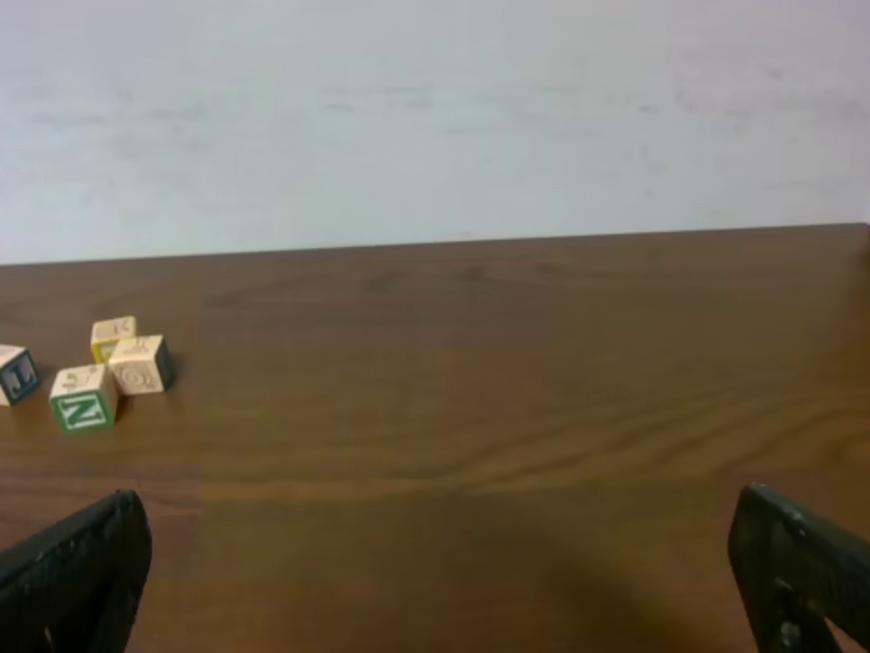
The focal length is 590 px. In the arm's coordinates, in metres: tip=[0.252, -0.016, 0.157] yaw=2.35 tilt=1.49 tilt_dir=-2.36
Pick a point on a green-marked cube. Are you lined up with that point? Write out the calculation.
Green-marked cube: at (84, 398)
Spot straight below the gripper: below the picture
Gap right in the picture ~ -0.219 m
Gap up in the picture ~ 0.225 m
Picture right, in the arm's axes = (cos(yaw), sin(yaw)) = (cos(2.35), sin(2.35)) = (-0.703, 0.711)
Picture up, in the arm's axes = (-sin(yaw), cos(yaw)) = (-0.711, -0.703)
Move = gap right * picture right + gap up * picture up = -0.219 * (-0.703, 0.711) + 0.225 * (-0.711, -0.703) = (-0.006, -0.314) m
Goal = tip + move = (0.252, -0.016) + (-0.006, -0.314) = (0.246, -0.330) m
Length of the move = sqrt((-0.006)**2 + (-0.314)**2) = 0.314 m
Lined up (within 0.02 m)? 0.314 >= 0.02, so no
